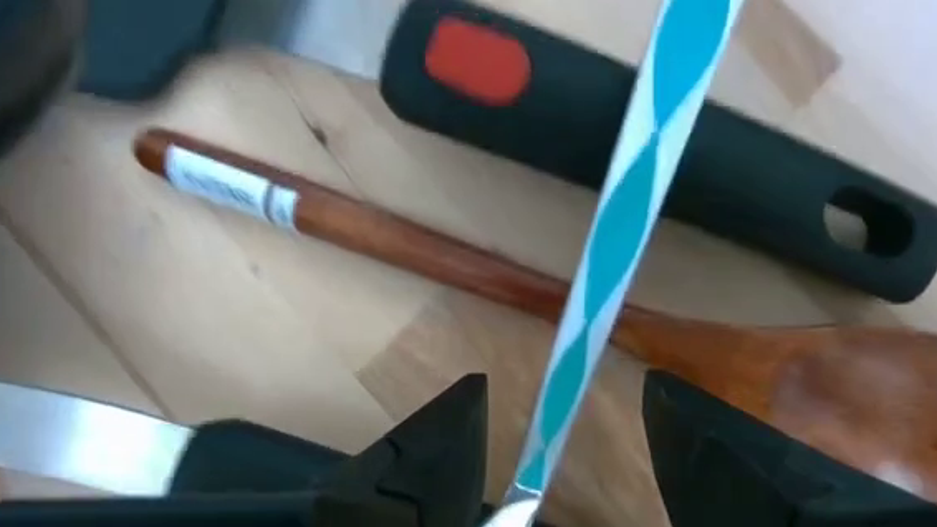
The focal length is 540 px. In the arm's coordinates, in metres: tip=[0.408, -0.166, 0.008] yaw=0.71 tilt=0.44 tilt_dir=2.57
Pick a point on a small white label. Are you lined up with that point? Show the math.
Small white label: at (237, 189)
Spot straight below the gripper: (571, 397)
Offset right in the picture ≈ -0.078 m
Offset up in the picture ≈ 0.049 m
Picture right, in the arm's axes = (cos(yaw), sin(yaw)) = (cos(0.71), sin(0.71)) = (0.758, 0.652)
Picture up, in the arm's axes = (-sin(yaw), cos(yaw)) = (-0.652, 0.758)
Move = offset right × picture right + offset up × picture up = -0.078 × (0.758, 0.652) + 0.049 × (-0.652, 0.758) = (-0.091, -0.014) m
Goal = tip + move = (0.408, -0.166) + (-0.091, -0.014) = (0.317, -0.180) m
Length of the move = √((-0.091)² + (-0.014)²) = 0.092 m
Lined up (within 0.02 m)? 0.092 ≥ 0.02, so no
